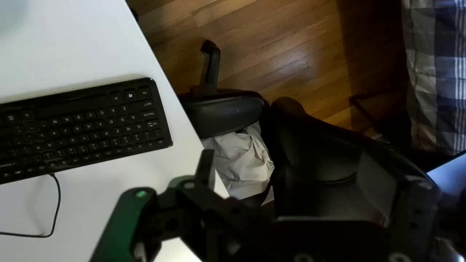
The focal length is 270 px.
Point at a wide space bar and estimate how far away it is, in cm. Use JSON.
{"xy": [73, 106], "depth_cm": 44.5}
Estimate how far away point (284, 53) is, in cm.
124.7
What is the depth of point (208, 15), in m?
1.106
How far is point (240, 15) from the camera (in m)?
1.132
